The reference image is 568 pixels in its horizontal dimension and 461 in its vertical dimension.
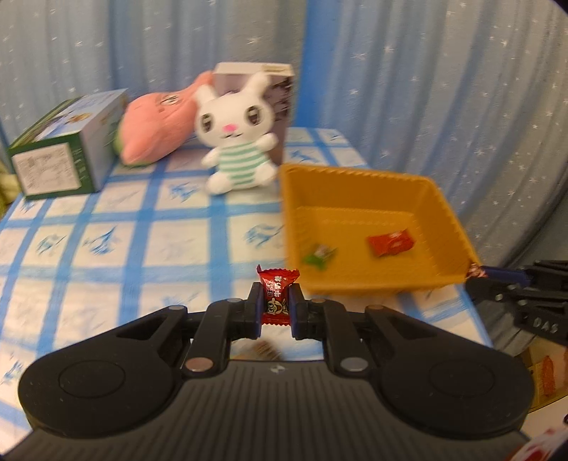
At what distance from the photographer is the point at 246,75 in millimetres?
388

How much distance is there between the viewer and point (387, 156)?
73.2 cm

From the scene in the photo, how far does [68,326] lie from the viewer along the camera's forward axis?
0.237m

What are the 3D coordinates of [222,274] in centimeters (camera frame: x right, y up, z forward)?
(-6.9, -6.3, 32.8)

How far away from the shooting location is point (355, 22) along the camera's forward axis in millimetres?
494

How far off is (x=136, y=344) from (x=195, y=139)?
579mm

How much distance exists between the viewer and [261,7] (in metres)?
0.432

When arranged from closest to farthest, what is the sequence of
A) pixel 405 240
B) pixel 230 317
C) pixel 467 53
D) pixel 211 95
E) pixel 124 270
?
pixel 230 317, pixel 124 270, pixel 405 240, pixel 211 95, pixel 467 53

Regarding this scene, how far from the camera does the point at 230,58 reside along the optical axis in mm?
532

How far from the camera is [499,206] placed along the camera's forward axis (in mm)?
814

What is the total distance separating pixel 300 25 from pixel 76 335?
0.722m

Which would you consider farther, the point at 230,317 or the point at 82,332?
the point at 82,332

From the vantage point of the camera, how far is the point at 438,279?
26.9 centimetres

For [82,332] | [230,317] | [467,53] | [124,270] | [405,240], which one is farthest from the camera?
[467,53]

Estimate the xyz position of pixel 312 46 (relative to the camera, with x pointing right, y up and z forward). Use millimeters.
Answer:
(88, 450, 559)

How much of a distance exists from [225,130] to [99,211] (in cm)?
25.4

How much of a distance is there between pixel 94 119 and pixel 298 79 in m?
0.486

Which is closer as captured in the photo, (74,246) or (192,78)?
(74,246)

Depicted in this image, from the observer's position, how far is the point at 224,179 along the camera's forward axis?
413 mm

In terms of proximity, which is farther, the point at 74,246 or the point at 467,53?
the point at 467,53

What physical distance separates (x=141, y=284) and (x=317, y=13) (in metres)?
0.691

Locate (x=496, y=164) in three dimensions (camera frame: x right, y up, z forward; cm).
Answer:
(79.6, 21.8, 69.9)

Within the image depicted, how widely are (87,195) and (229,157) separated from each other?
0.929 feet
